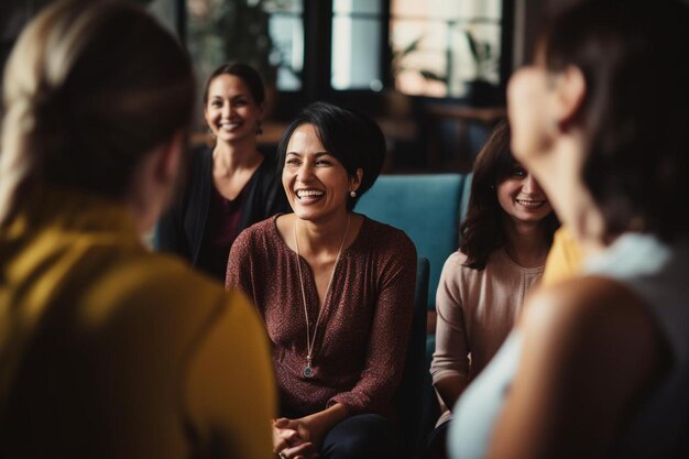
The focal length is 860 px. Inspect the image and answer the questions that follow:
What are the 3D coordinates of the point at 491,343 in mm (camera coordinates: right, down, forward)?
(348, 271, 2035)

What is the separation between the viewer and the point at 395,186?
9.83 ft

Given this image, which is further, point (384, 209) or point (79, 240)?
point (384, 209)

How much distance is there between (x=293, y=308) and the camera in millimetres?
1954

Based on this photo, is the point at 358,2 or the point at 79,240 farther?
the point at 358,2

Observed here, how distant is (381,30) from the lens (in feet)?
28.2

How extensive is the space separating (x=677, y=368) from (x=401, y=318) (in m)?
1.16

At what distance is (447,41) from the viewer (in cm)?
888

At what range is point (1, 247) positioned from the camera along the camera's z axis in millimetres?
822

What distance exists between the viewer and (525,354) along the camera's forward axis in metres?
0.77

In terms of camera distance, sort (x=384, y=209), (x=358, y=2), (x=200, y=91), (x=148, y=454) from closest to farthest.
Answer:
(x=148, y=454) → (x=384, y=209) → (x=200, y=91) → (x=358, y=2)

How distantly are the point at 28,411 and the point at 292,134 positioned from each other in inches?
54.0

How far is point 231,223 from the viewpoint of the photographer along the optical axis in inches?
120

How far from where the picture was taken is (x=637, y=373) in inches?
29.5

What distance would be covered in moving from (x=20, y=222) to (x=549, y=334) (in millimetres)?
510

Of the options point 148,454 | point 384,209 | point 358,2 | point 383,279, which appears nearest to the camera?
point 148,454

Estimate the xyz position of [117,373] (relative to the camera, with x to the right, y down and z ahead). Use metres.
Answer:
(-0.21, 0.13, 0.79)

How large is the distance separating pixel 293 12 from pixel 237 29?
2.20 ft

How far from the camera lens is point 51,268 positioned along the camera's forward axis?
791 millimetres

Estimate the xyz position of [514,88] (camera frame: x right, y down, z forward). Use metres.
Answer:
(0.17, -0.14, 0.88)

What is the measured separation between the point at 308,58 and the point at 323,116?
6.14 meters

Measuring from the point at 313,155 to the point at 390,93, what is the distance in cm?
683

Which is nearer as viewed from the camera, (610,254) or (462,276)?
(610,254)
